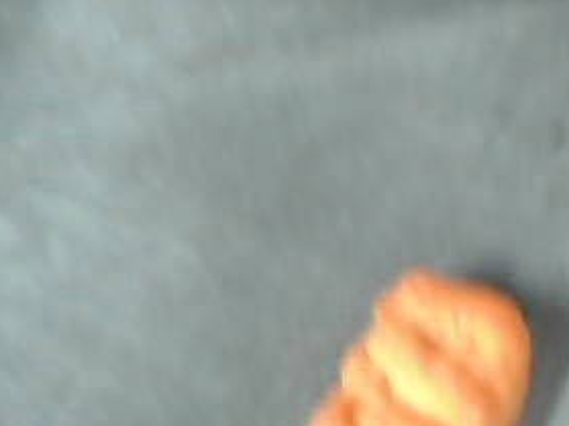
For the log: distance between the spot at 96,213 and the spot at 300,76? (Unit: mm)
around 111 mm
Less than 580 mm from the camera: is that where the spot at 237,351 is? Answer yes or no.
yes
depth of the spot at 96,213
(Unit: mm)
around 421 mm
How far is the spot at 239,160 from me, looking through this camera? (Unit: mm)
around 399 mm
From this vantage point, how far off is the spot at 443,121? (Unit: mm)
around 365 mm
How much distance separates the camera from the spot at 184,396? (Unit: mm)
around 363 mm
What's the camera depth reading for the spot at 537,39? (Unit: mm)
around 362 mm
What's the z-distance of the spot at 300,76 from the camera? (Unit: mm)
around 405 mm
